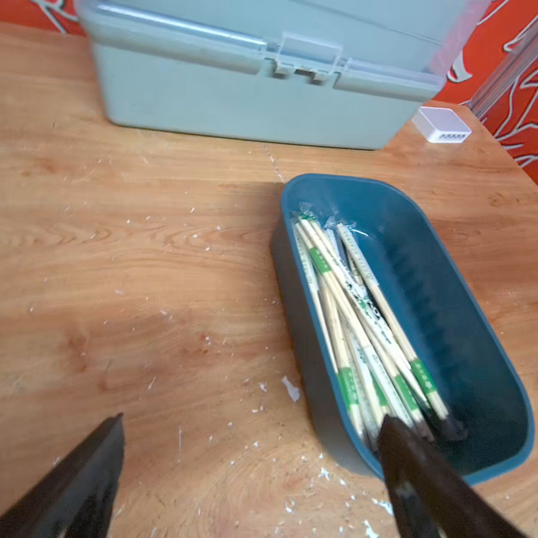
which way to slide the blue storage box at [299, 71] so it lines up with the gripper, left or right in the photo?
[a] left [b] right
a
Which direction, right or left, gets the shallow dark blue plastic tray at [424, 286] over to the blue storage box at [299, 71]?
[a] left [b] right
a
Quick one: down or up in the image to get the gripper lined up with the blue storage box at [299, 71]?
[a] up [b] down
a
Considering only the image's vertical axis, to reach the blue storage box at [299, 71], which way does the shallow dark blue plastic tray at [424, 286] need to move?
[a] up [b] down
a
